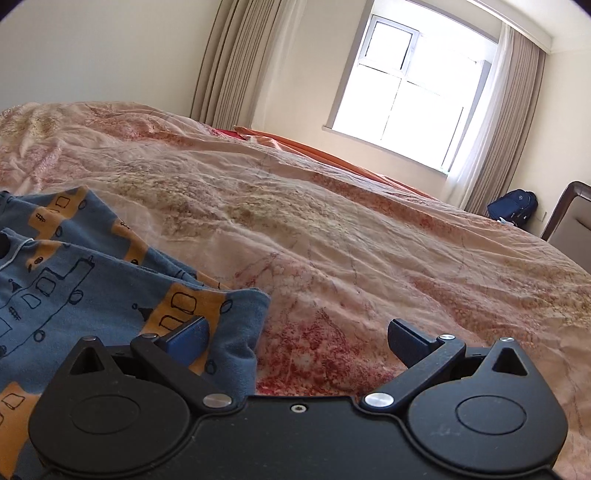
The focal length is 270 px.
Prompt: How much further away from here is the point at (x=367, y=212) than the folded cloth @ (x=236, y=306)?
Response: around 8.4 inches

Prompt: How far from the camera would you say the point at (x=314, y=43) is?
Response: around 77.0 inches

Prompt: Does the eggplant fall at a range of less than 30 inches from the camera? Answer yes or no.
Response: eggplant not visible

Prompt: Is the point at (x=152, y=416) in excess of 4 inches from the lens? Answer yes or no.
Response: no

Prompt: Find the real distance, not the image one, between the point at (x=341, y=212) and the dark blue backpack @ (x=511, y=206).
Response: around 83.5 inches

